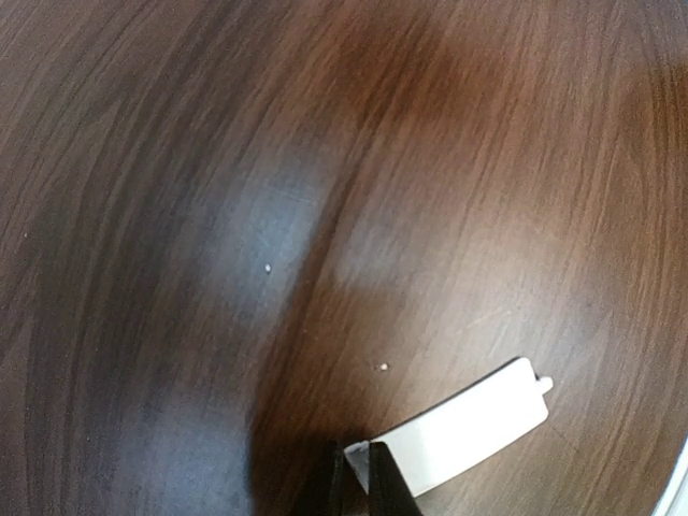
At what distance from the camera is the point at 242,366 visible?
0.313 feet

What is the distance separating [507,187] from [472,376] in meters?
0.06

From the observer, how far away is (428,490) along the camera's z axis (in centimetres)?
9.6

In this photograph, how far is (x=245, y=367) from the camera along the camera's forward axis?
0.10 meters

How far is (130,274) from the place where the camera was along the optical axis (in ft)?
0.31

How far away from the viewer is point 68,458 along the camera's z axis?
87mm

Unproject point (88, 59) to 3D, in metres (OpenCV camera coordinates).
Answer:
(-0.103, -0.082, 0.099)

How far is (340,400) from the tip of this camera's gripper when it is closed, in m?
0.02

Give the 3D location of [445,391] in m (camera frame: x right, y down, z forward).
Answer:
(0.027, 0.036, 0.100)

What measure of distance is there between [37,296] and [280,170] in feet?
0.31

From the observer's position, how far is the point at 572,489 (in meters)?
0.10

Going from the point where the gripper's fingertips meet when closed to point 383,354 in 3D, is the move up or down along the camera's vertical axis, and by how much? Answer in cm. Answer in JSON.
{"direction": "up", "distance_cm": 2.9}

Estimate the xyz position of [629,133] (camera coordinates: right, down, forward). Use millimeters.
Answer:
(116, -57, 115)

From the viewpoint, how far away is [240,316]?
9.7 cm

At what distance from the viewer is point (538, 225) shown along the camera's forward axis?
0.11m

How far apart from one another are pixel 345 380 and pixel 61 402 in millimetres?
97

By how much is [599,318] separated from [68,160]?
0.636 feet

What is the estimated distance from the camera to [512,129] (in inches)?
4.29

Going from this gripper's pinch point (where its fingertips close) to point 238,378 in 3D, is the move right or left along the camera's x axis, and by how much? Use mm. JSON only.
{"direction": "left", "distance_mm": 33}

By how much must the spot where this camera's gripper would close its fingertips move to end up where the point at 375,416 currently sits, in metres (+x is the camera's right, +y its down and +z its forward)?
(0.005, -0.011, 0.004)

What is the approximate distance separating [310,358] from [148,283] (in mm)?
52

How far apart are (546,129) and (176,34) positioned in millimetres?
138
